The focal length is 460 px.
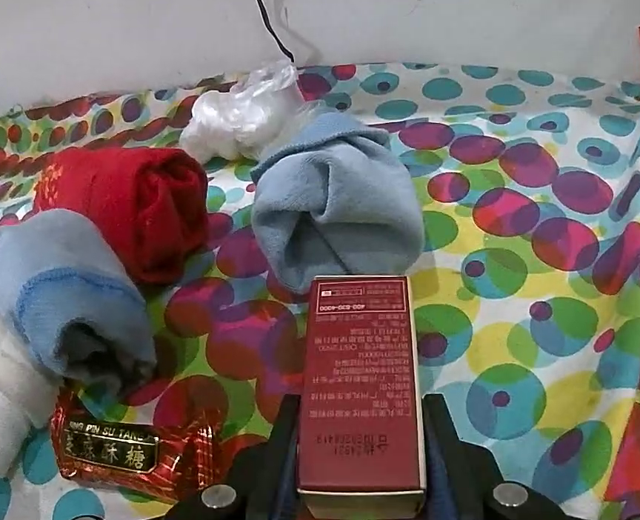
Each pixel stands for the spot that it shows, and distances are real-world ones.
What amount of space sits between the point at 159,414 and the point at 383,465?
0.089 m

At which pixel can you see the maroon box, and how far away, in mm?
(362,383), 104 mm

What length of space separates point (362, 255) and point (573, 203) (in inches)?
4.04

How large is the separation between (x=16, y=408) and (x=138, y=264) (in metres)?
0.074

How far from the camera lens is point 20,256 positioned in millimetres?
117

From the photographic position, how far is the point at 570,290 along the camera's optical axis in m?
0.144

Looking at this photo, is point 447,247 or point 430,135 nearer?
point 447,247

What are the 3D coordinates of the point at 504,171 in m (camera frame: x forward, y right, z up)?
(0.195, 0.083, 0.042)

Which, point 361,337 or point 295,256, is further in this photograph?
point 295,256

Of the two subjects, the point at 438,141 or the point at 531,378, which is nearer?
the point at 531,378

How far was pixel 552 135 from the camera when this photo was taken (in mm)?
208

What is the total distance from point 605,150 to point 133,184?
0.718 feet

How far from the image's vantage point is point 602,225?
0.161 meters

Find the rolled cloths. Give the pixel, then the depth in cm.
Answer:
(332, 212), 12.7 cm

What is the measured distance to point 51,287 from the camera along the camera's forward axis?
0.357 ft

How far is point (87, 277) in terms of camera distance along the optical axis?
11.9 centimetres

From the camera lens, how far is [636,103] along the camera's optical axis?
0.222 metres

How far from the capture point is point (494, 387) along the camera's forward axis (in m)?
0.127

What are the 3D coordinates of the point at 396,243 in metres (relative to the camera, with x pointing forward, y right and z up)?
(0.140, 0.024, 0.005)
